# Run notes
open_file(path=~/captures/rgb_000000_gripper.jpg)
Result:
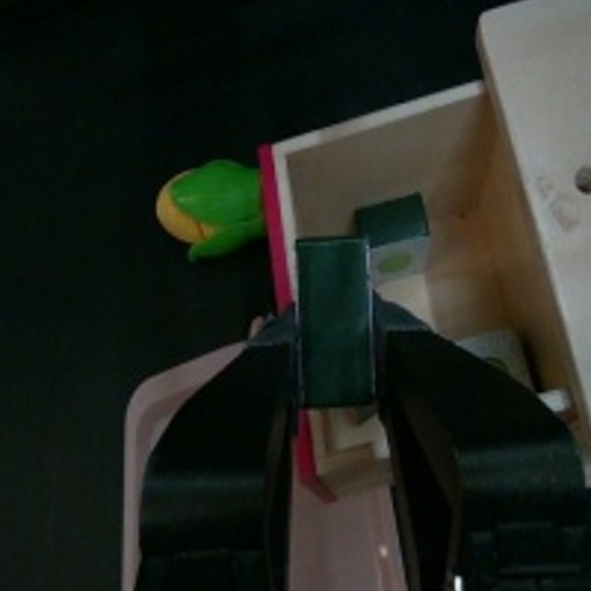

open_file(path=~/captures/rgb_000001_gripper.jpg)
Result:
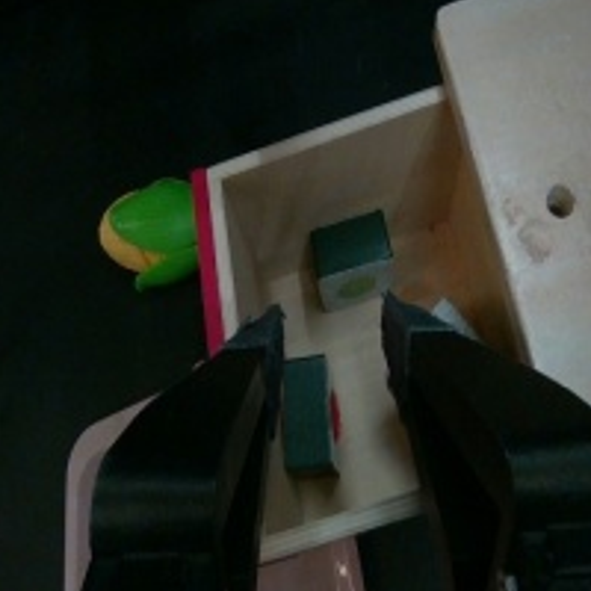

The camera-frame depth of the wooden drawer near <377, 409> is 0.23 metres.
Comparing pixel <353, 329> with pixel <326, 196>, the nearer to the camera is pixel <326, 196>.
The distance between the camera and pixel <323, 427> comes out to 0.19 metres.
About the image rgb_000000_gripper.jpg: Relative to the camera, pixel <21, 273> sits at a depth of 0.34 metres.
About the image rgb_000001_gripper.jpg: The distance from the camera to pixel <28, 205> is 0.32 metres.
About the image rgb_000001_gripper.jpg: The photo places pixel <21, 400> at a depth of 0.28 metres.
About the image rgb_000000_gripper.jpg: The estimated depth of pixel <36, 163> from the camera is 0.37 metres.
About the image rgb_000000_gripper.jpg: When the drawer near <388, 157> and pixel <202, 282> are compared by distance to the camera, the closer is the drawer near <388, 157>.
